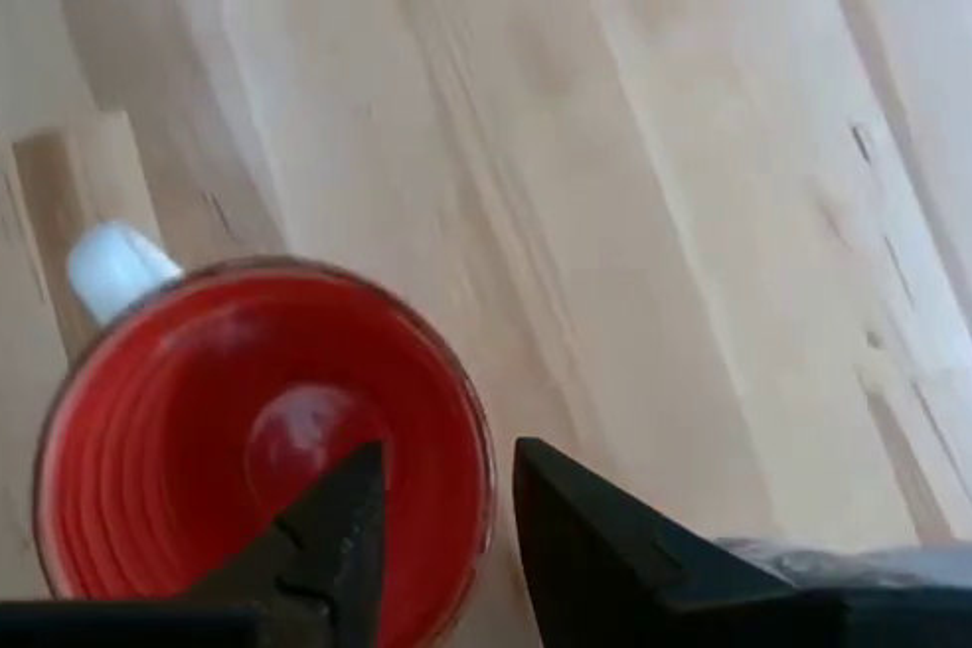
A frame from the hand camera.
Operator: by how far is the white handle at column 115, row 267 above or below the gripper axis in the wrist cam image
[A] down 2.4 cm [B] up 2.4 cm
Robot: [B] up 2.4 cm
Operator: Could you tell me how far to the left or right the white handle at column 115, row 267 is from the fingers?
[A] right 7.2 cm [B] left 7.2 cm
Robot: [B] left 7.2 cm
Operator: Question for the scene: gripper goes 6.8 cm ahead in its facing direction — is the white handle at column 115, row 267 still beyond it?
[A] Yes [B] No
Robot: [B] No
